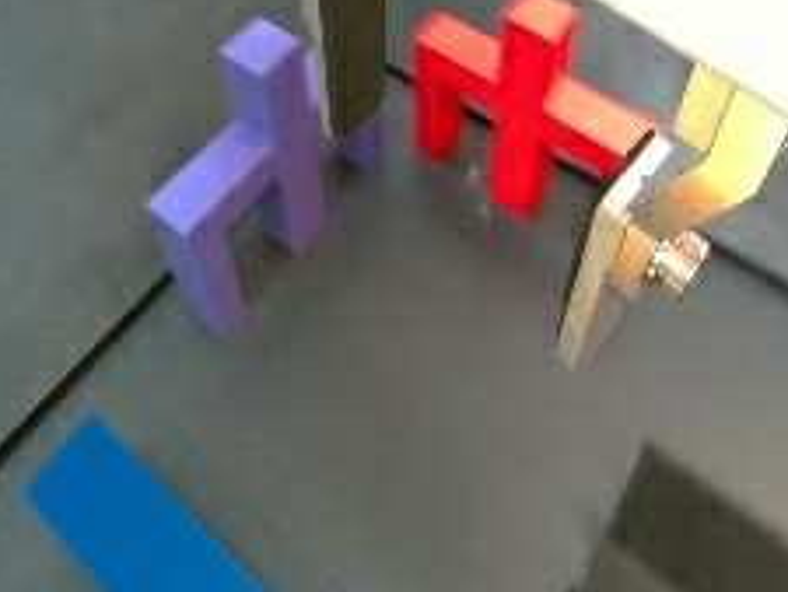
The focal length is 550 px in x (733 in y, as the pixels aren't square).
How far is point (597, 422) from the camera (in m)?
0.29
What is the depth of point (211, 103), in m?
0.36
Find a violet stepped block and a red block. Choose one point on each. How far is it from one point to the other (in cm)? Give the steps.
Violet stepped block: at (243, 183), depth ~ 29.0 cm
Red block: at (513, 96), depth ~ 32.0 cm
Offset across the image ~ 15.4 cm
Depth offset = 32.0 - 29.0 = 3.0 cm
Distance = sqrt(offset across the image**2 + depth offset**2) = sqrt(15.4**2 + 3.0**2) = 15.7 cm
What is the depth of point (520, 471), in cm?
28.1
